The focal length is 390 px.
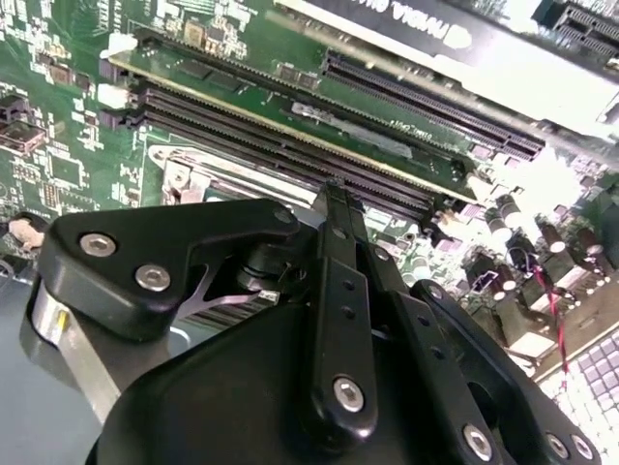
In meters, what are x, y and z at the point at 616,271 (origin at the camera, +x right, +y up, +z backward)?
(0.134, -0.018, -0.165)

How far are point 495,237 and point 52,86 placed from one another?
20.6cm

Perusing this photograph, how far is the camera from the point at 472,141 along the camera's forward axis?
15.6 centimetres

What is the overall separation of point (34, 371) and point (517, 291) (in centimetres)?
26.1

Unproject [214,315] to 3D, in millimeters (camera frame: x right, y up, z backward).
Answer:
(-58, -53, -239)

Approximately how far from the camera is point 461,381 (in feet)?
0.25

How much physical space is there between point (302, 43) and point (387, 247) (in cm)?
9.8

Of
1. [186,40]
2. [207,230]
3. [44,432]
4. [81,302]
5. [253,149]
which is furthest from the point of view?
[44,432]

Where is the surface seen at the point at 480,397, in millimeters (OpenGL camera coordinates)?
(42, -41, -93)

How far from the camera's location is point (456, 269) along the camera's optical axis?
198 millimetres

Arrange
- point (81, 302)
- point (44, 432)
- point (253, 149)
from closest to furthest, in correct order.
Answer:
point (81, 302), point (253, 149), point (44, 432)

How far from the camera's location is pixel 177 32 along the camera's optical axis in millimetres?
144

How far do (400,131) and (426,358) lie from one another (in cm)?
10.3

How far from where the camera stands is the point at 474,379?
0.10m

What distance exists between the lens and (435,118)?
0.14 metres

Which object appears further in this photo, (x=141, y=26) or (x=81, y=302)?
(x=141, y=26)

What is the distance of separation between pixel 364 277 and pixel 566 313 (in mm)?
145

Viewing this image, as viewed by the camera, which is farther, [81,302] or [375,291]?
[375,291]

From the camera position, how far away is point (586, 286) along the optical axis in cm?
17.5

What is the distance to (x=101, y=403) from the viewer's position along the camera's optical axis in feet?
0.22

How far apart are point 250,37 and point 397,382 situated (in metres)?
0.13

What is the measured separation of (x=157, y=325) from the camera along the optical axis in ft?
0.23

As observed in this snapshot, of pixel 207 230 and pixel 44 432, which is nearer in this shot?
pixel 207 230
